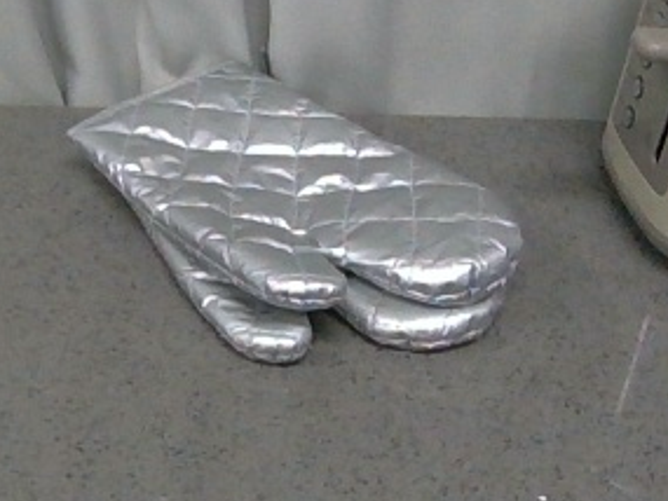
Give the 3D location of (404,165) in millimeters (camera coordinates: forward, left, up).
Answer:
(568, -41, 52)

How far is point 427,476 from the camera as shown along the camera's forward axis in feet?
1.45

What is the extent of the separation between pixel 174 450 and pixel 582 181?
1.138 ft

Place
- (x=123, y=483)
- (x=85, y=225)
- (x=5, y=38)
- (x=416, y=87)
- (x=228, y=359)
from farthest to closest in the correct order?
(x=416, y=87) → (x=5, y=38) → (x=85, y=225) → (x=228, y=359) → (x=123, y=483)

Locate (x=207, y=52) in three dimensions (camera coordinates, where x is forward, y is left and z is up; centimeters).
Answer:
(64.4, 8.9, 13.9)

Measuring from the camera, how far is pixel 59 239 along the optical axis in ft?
1.80

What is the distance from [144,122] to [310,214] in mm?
132

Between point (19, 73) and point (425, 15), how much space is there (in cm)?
29.2

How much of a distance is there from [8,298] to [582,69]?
42.6 centimetres

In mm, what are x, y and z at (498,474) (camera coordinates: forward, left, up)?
(446, -73, -100)

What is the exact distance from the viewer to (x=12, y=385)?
45.7cm

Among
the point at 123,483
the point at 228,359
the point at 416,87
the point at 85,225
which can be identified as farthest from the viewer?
the point at 416,87

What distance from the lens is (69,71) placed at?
2.162ft

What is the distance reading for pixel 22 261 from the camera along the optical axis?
53.0 cm

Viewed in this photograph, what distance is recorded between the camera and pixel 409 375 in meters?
0.49

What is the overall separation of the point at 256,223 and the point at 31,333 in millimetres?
134

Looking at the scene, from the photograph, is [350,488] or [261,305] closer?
[350,488]

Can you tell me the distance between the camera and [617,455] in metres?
0.46

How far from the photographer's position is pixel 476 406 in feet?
1.57

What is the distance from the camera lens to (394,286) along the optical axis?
0.49 metres

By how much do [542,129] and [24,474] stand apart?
443mm

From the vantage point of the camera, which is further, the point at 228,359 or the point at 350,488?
the point at 228,359

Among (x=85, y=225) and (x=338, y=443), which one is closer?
(x=338, y=443)
